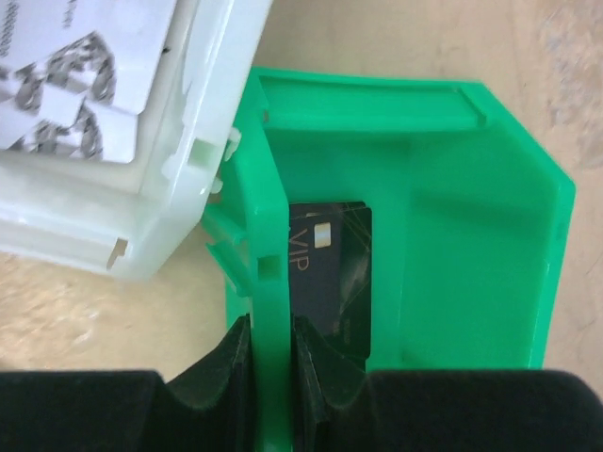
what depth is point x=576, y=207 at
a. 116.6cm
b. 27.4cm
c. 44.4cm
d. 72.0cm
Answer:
b.
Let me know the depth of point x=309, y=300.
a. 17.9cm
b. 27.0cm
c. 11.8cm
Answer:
a.
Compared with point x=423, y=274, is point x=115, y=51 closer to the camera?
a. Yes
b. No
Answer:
a.
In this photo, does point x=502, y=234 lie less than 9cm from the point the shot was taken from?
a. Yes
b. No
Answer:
b.
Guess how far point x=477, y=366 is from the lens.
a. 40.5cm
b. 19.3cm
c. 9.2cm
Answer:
b.
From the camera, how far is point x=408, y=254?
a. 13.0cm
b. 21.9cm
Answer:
b.
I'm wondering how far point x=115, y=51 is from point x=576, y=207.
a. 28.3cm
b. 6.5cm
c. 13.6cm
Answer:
a.
